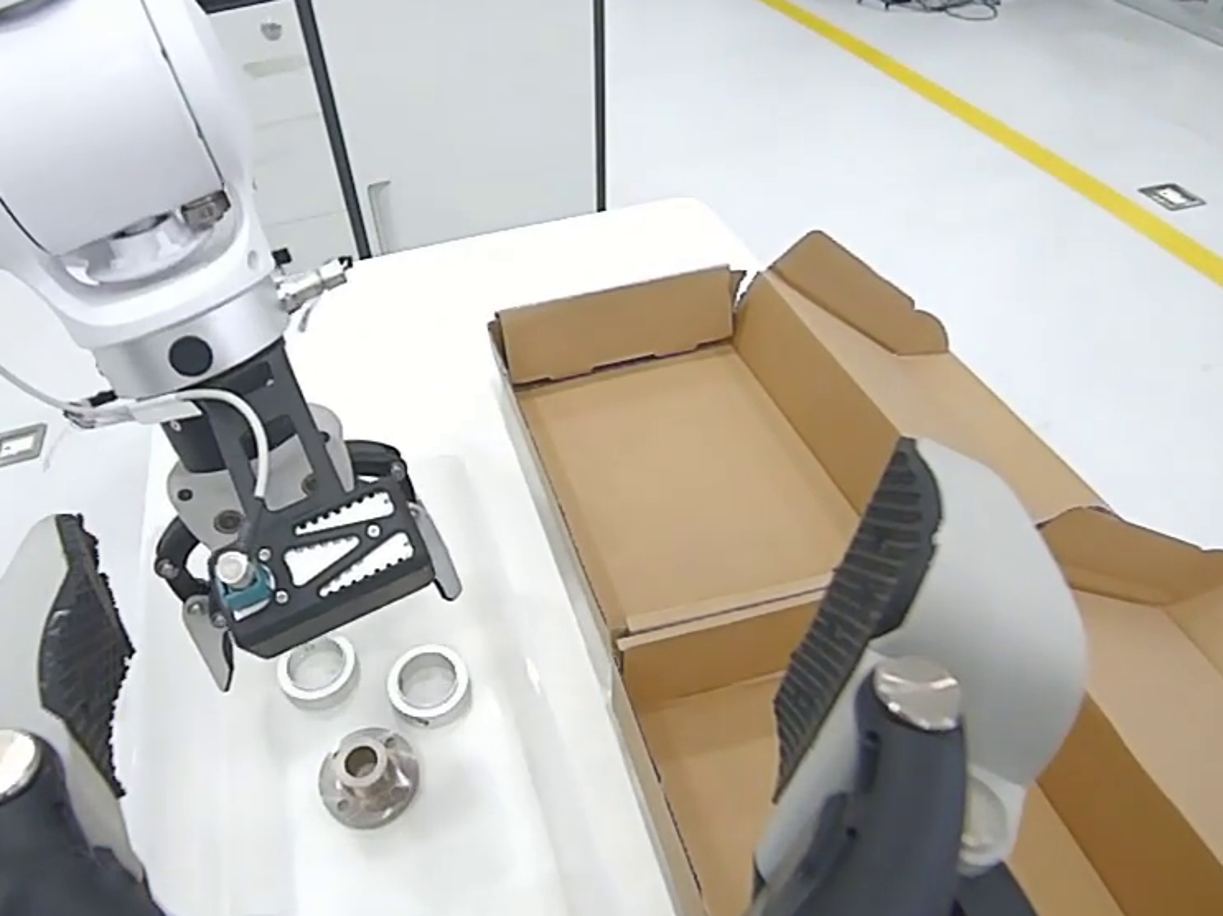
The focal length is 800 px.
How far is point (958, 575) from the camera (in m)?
0.083
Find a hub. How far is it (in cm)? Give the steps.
Position in the image: (368, 778)
Edges: (325, 804), (414, 754)
Apparent size = √((414 − 325)² + (804 − 754)²) = 102 px
True size ≈ 5.4 cm
Depth = focal length × true size ÷ apparent size = 800 × 5.4 ÷ 102 = 42.4 cm
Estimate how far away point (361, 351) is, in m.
0.741
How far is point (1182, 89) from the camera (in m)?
2.403
